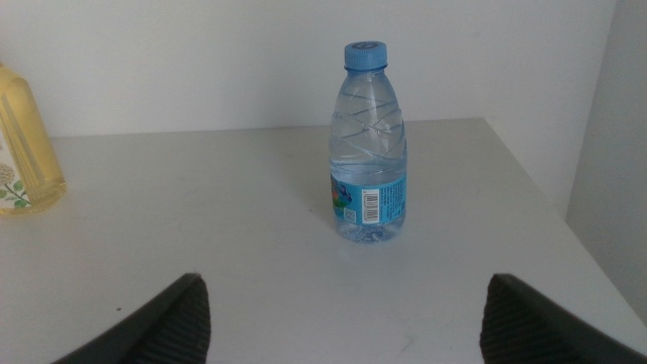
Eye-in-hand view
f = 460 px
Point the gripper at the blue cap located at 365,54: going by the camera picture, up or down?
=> It's up.
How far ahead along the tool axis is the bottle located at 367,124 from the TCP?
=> Close to 24.3cm.
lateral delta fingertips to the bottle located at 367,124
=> Just about 2.6cm right.
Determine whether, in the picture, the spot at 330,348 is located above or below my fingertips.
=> The spot at 330,348 appears below the fingertips in the picture.
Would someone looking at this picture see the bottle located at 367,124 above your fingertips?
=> Yes.
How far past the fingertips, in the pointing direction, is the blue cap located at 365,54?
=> Around 23.3cm forward.
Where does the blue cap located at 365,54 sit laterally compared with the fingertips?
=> It comes to 2.2cm right.
